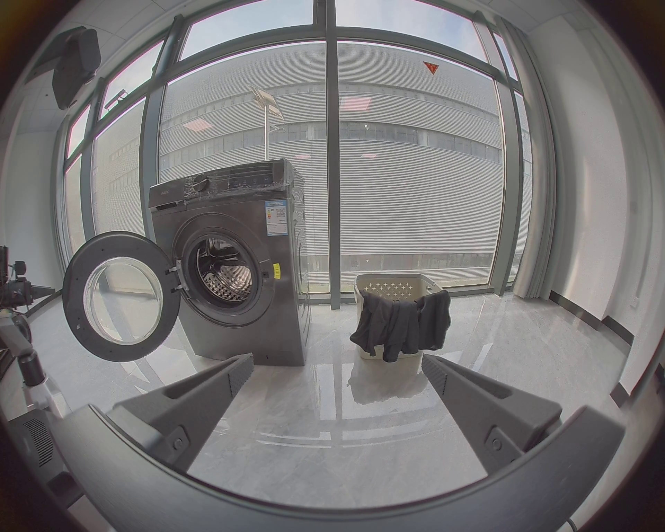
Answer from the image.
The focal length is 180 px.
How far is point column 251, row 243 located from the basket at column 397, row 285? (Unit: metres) 0.715 metres
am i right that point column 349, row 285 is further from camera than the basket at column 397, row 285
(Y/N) Y
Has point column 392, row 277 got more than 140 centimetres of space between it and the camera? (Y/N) N
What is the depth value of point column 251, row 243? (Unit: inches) 22.0 inches
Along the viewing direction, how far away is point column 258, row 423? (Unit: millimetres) 484 millimetres
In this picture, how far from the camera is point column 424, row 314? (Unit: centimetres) 65.0 centimetres
